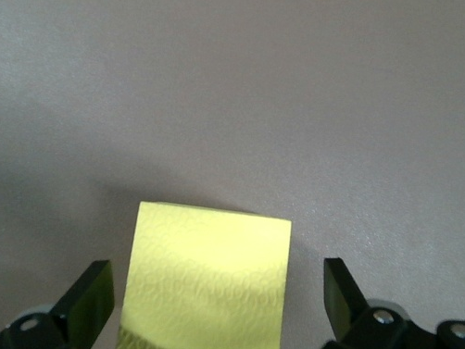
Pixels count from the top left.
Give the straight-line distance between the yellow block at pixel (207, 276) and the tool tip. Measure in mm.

31 mm

